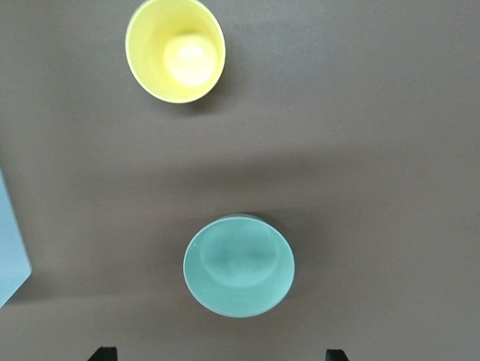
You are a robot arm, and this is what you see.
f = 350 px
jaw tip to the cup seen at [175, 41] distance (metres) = 0.289
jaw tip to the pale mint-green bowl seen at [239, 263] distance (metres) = 0.259
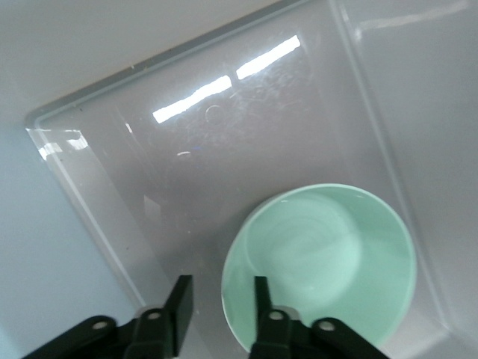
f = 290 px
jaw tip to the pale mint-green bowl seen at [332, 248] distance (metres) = 0.099
